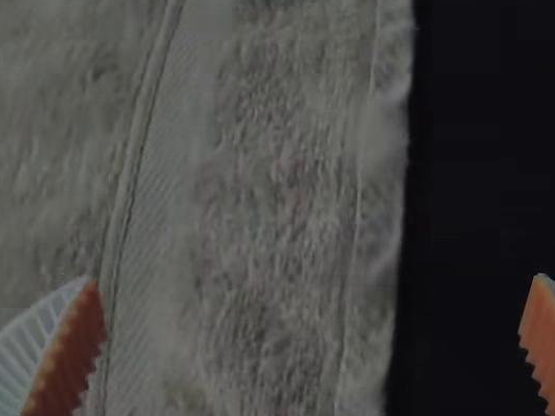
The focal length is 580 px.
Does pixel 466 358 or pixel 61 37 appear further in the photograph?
pixel 61 37

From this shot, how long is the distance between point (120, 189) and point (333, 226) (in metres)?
0.071

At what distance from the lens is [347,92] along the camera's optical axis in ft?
0.581

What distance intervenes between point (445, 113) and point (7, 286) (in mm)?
160

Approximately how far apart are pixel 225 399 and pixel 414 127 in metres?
0.099

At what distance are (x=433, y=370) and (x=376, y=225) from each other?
0.147ft

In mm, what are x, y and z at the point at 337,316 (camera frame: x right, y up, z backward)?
(16, -30, -158)

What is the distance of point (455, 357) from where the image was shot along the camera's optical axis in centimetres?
15.0

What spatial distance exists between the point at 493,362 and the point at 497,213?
0.144ft

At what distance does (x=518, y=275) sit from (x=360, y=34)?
9.3 cm

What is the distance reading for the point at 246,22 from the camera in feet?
0.632

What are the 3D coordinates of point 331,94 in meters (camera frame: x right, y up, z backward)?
(0.017, 0.035, -0.178)

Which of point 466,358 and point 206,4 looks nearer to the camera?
point 466,358

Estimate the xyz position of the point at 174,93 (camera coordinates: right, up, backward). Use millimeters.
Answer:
(-35, 39, -190)

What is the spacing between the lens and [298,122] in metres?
0.177

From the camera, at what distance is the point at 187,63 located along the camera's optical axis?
0.193 metres

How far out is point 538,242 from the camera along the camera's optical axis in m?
0.154

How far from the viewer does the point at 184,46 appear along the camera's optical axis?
0.641ft

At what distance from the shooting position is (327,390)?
0.500ft

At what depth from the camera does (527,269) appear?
153 millimetres
